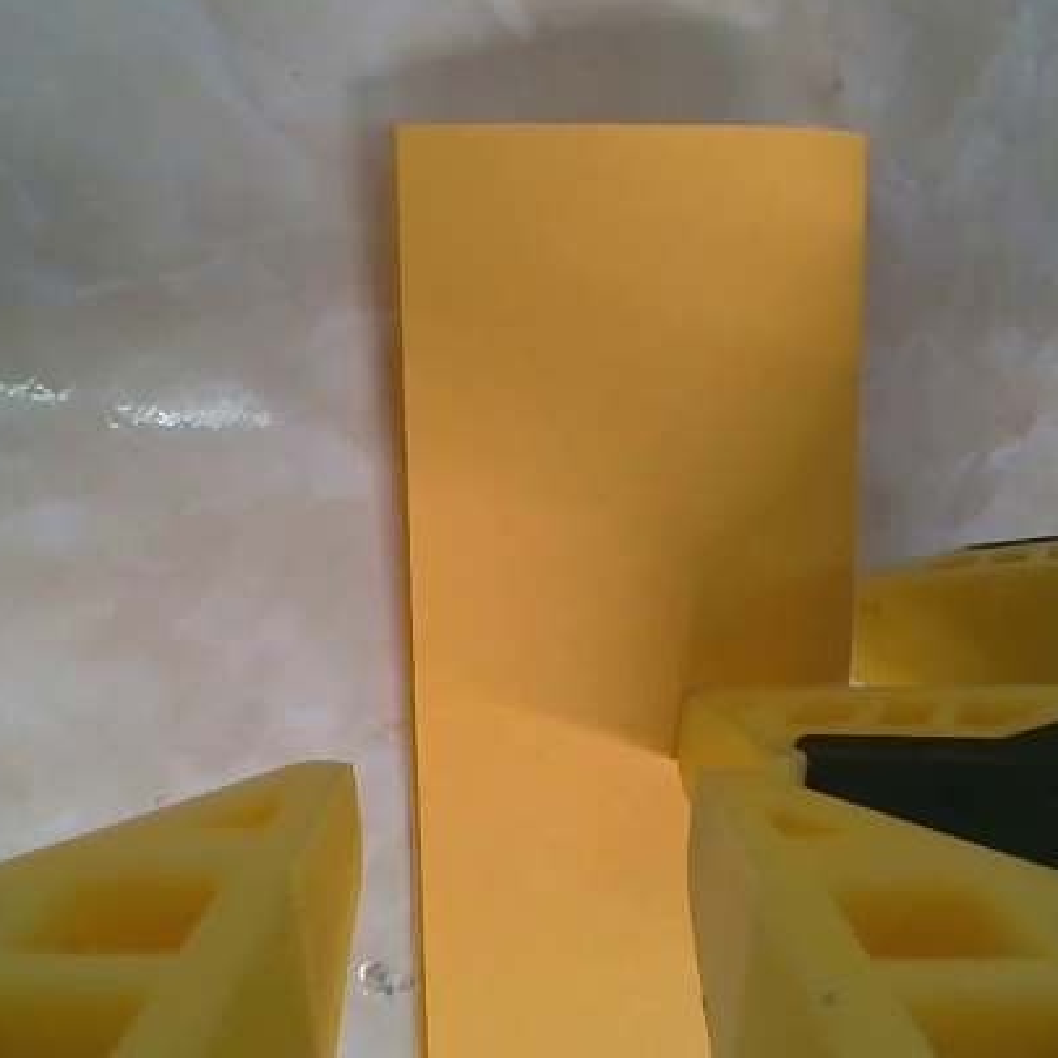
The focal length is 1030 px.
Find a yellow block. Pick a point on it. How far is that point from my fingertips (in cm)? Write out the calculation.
Where the fingertips would meet: pixel (527, 815), depth ~ 9.4 cm
Yellow block: pixel (630, 299), depth ~ 15.2 cm
Forward = object depth - fingertip depth = 15.2 - 9.4 = 5.8 cm
Right of the fingertips ~ 1.6 cm
Down from the fingertips ~ -5.5 cm
Distance = sqrt(forward**2 + right**2 + down**2) = sqrt(5.8**2 + 1.6**2 + (-5.5)**2) = 8.2 cm
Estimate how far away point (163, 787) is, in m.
0.147
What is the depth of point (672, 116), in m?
0.194
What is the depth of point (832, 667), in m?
0.166
